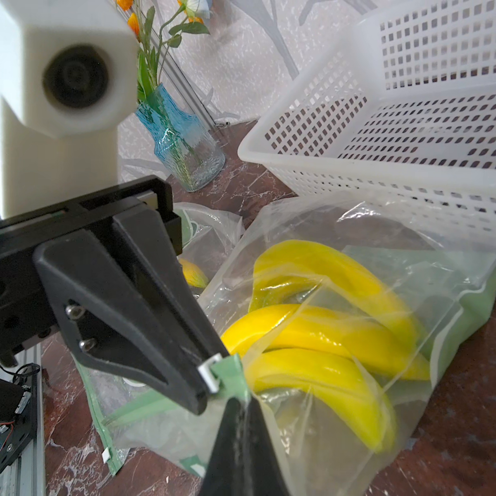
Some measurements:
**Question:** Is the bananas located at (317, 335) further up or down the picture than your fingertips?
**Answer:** Up

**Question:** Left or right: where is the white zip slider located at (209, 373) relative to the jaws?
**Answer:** Left

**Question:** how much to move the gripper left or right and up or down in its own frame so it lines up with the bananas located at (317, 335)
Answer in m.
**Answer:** Right by 0.049 metres, then down by 0.041 metres

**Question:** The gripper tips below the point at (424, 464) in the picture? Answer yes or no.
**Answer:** No

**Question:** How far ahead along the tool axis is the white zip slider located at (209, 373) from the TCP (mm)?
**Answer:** Roughly 7 millimetres

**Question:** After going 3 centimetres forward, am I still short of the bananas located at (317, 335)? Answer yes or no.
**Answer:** Yes

